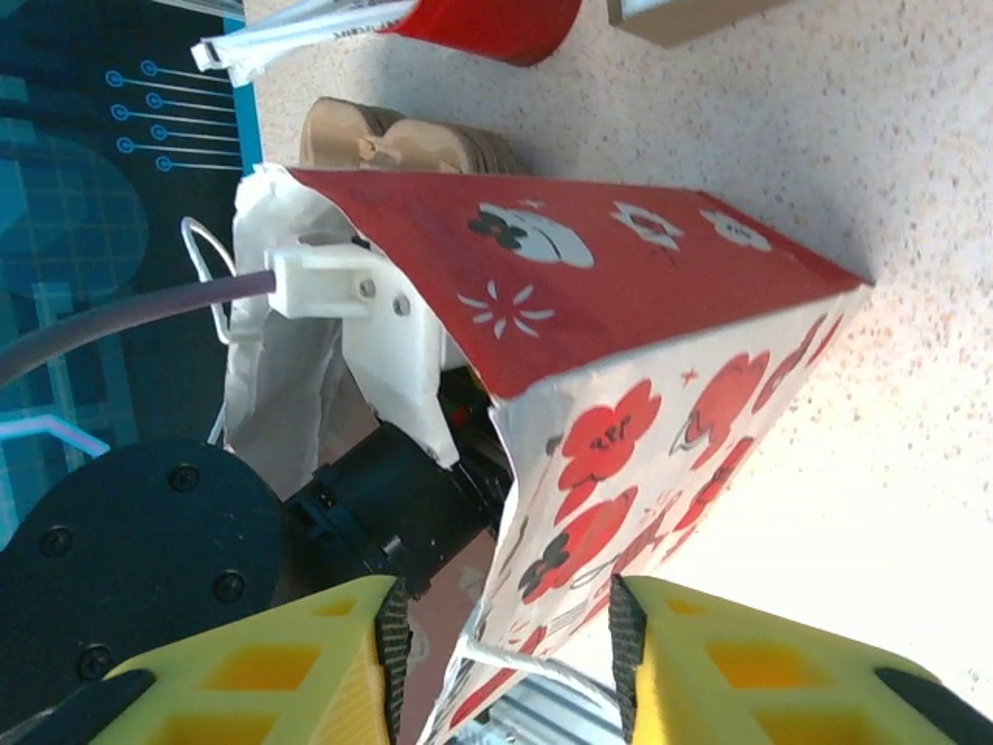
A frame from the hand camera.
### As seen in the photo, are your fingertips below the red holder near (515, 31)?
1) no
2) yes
2

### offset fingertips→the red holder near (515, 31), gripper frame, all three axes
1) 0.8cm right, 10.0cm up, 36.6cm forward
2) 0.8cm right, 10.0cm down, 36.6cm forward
1

